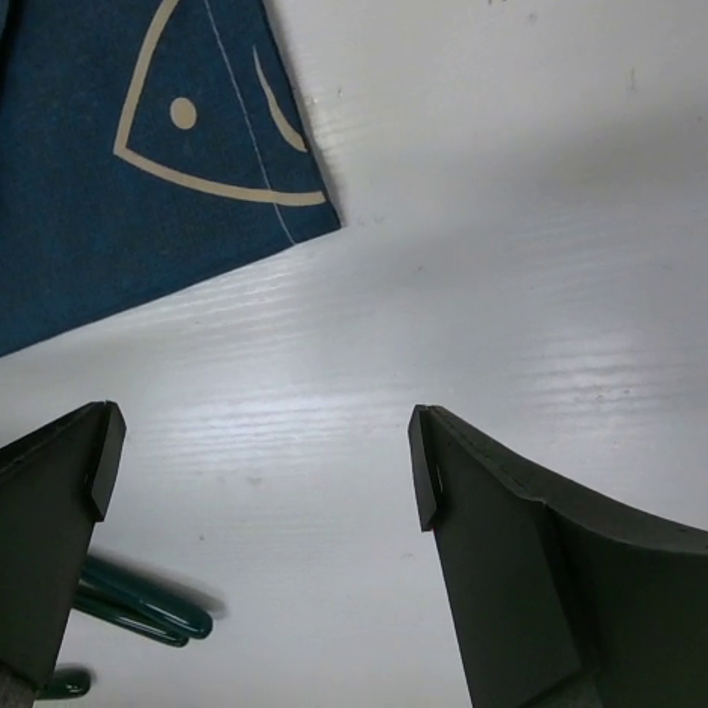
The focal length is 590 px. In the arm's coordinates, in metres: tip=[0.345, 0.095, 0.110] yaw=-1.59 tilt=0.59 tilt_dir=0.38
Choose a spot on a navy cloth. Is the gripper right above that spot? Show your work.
Navy cloth: pixel (141, 165)
Spot straight below the gripper: (332, 315)
Offset right in the picture ≈ -0.076 m
Offset up in the picture ≈ 0.057 m
Picture right, in the arm's axes = (cos(yaw), sin(yaw)) = (cos(-1.59), sin(-1.59)) = (-0.019, -1.000)
Picture up, in the arm's axes = (-sin(yaw), cos(yaw)) = (1.000, -0.019)
Move = offset right × picture right + offset up × picture up = -0.076 × (-0.019, -1.000) + 0.057 × (1.000, -0.019) = (0.058, 0.075) m
New position = tip + move = (0.345, 0.095) + (0.058, 0.075) = (0.403, 0.170) m
Length of the move = √(0.058² + 0.075²) = 0.095 m
Lined up (within 0.02 m)? 0.095 ≥ 0.02, so no
